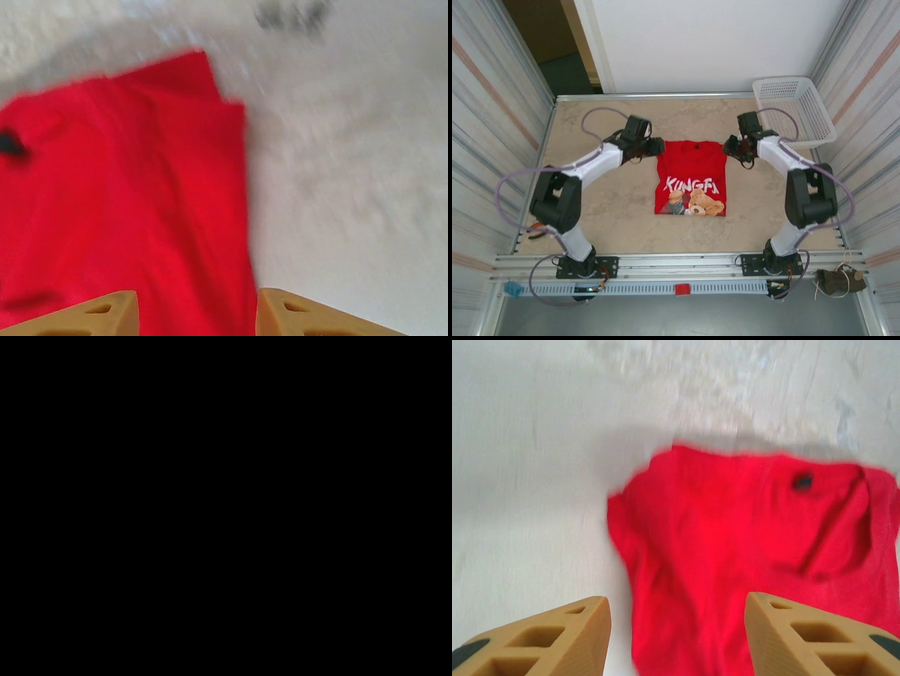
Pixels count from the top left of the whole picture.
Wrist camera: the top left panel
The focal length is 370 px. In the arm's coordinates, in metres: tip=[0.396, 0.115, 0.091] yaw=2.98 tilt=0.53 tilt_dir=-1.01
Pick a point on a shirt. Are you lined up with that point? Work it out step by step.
Shirt: at (103, 194)
Going straight down, the gripper lands at: (261, 237)
Offset right in the picture ≈ -0.068 m
Offset up in the picture ≈ 0.019 m
Picture right, in the arm's axes = (cos(yaw), sin(yaw)) = (cos(2.98), sin(2.98)) = (-0.987, 0.161)
Picture up, in the arm's axes = (-sin(yaw), cos(yaw)) = (-0.161, -0.987)
Move = offset right × picture right + offset up × picture up = -0.068 × (-0.987, 0.161) + 0.019 × (-0.161, -0.987) = (0.064, -0.030) m
New position = tip + move = (0.396, 0.115) + (0.064, -0.030) = (0.460, 0.085) m
Distance to move = √(0.064² + (-0.030)²) = 0.071 m
Lined up (within 0.02 m)? 0.071 ≥ 0.02, so no
